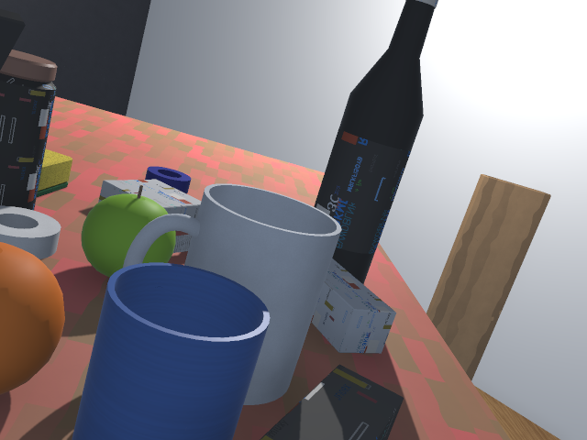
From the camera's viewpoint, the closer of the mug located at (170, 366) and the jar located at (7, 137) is the mug.
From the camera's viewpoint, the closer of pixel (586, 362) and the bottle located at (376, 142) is the bottle located at (376, 142).
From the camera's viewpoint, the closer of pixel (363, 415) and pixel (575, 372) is pixel (363, 415).
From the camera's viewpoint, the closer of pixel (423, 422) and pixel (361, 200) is pixel (423, 422).
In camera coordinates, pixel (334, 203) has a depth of 22.2 in.
